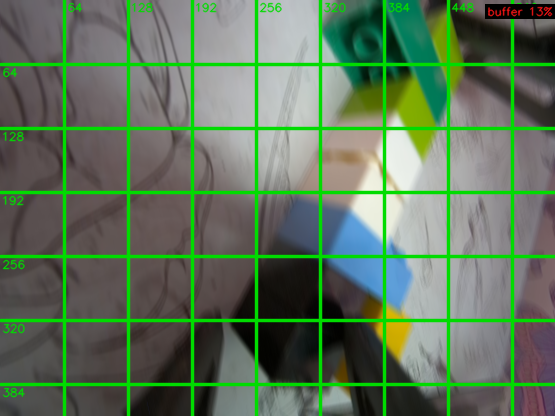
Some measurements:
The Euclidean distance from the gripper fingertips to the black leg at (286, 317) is 1.1 cm.
